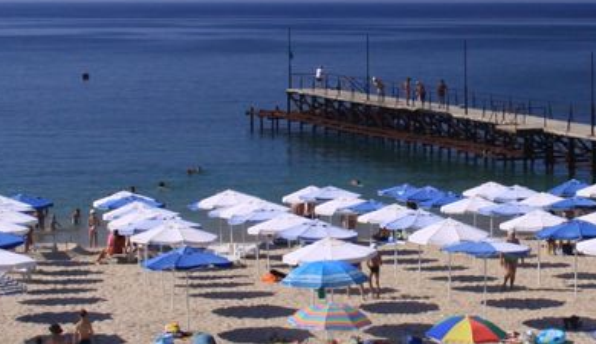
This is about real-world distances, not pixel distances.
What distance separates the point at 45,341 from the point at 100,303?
13.5 ft

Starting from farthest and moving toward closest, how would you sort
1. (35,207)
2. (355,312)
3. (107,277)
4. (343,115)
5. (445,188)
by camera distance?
(343,115), (445,188), (35,207), (107,277), (355,312)

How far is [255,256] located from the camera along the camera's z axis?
26817 mm

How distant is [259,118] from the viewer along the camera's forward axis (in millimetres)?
66213

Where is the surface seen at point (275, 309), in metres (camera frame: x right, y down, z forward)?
(-0.34, 2.23, 21.21)

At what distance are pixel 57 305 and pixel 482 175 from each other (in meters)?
27.5

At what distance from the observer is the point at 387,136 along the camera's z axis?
5630 centimetres

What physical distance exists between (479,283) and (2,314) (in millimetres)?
8222

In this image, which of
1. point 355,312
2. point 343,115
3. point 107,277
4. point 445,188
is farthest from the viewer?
point 343,115

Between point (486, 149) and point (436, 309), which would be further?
point (486, 149)

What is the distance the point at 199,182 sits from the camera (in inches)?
1739

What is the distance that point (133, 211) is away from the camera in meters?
26.0

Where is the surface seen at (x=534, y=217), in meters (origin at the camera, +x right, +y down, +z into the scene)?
(4.13, 0.81, 22.27)

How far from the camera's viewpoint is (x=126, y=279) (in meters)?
24.6

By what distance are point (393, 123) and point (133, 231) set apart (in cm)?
3491

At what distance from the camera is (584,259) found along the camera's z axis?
25890mm

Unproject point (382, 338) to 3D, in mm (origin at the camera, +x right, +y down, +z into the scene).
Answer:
(1237, 2407, 18727)

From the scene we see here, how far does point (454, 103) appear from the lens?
213 feet

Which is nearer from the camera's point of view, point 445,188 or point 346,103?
point 445,188

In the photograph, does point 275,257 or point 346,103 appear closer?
point 275,257

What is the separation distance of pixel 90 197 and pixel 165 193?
8.24 ft

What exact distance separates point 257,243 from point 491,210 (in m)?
5.08

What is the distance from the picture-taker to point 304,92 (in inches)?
2481
